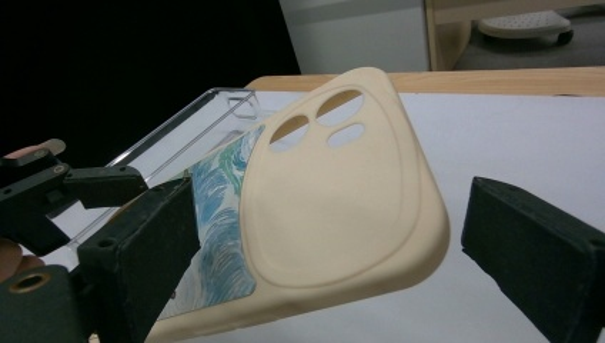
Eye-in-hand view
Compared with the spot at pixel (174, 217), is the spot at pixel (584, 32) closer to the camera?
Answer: No
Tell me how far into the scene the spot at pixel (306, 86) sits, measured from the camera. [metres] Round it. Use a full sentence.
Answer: From the lens, the spot at pixel (306, 86) is about 0.6 metres away.
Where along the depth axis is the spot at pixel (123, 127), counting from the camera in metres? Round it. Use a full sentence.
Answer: Relative to the camera, the spot at pixel (123, 127) sits at a depth of 1.2 metres.
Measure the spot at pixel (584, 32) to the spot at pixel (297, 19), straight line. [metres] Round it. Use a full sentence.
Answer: The Euclidean distance from the spot at pixel (584, 32) to the spot at pixel (297, 19) measures 1.4 metres.
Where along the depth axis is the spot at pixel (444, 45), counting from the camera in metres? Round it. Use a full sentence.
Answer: Along the camera's viewing axis, the spot at pixel (444, 45) is 1.5 metres out.
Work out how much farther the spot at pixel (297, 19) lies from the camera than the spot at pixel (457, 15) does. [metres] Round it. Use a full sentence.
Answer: The front-to-back separation from the spot at pixel (457, 15) back to the spot at pixel (297, 19) is 0.4 metres.
